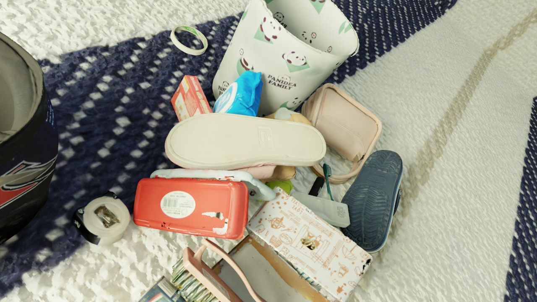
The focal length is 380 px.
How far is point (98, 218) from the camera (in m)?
0.525
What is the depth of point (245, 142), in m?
0.614
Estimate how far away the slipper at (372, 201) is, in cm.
82.9
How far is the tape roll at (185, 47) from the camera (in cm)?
88.4
